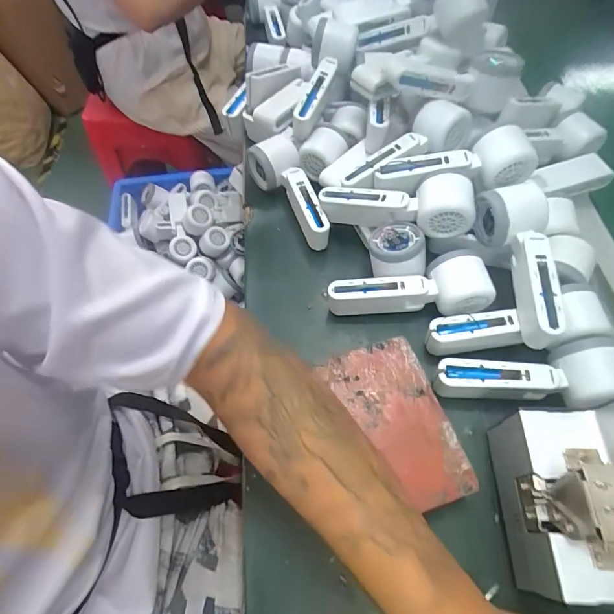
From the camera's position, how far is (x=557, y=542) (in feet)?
0.878

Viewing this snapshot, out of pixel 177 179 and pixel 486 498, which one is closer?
pixel 486 498

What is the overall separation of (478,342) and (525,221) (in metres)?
0.127

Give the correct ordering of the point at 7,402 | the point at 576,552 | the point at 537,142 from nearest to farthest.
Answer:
the point at 7,402, the point at 576,552, the point at 537,142

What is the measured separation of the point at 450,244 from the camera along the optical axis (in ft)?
1.491

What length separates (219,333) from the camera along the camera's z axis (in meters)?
0.280

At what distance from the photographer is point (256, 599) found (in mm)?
321

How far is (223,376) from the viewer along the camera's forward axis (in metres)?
0.270

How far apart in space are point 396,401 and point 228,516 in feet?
1.013

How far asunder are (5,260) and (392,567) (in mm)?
265

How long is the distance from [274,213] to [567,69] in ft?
3.573

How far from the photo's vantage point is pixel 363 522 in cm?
23.6

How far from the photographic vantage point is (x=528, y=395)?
36.6 centimetres

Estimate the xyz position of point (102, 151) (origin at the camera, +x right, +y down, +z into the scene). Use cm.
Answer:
(-59.0, -45.0, 115.8)

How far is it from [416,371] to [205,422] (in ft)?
1.057

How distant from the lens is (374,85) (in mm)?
484

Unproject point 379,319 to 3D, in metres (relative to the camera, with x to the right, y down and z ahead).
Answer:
(0.080, 0.014, 0.438)

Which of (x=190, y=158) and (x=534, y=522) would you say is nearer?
(x=534, y=522)

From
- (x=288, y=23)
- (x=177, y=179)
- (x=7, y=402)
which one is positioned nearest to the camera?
(x=7, y=402)

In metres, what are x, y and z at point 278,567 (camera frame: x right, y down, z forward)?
(-0.023, 0.214, 0.330)

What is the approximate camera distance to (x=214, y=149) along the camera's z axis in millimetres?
1105

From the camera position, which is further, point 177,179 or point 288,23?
point 177,179

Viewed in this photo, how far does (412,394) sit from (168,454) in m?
0.310
